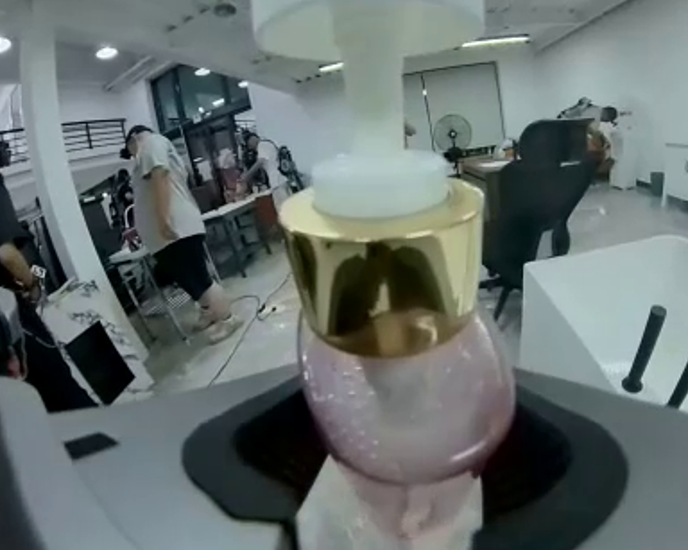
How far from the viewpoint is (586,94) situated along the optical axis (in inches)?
106.72

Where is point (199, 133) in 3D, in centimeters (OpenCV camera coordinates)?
(-393.7, -354.8, 636.3)

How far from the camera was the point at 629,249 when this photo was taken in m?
0.652

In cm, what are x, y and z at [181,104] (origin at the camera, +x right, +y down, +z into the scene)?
(-446.5, -423.6, 600.3)

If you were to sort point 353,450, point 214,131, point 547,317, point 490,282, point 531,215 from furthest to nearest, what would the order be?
1. point 214,131
2. point 490,282
3. point 531,215
4. point 547,317
5. point 353,450

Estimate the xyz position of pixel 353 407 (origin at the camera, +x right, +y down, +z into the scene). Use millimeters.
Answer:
(2, 35, 69)

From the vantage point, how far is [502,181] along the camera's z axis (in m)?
0.841

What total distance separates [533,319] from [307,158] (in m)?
6.097

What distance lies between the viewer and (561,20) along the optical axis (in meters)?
2.191

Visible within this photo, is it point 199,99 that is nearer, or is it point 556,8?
point 556,8

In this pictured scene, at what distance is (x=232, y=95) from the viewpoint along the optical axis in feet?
18.878

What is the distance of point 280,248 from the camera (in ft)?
12.396

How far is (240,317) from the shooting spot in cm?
225.3

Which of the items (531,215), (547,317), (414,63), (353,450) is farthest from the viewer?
(414,63)

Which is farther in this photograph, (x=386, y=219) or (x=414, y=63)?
(x=414, y=63)

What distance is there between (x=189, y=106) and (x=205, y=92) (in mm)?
622

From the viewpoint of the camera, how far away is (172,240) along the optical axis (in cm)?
160.6

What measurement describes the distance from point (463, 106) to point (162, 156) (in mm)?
5606

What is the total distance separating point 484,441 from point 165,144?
2025 mm

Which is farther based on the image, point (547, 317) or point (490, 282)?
point (490, 282)

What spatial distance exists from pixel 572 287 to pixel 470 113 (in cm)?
569.7

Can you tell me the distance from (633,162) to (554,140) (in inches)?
143.03

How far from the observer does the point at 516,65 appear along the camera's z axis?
3848mm
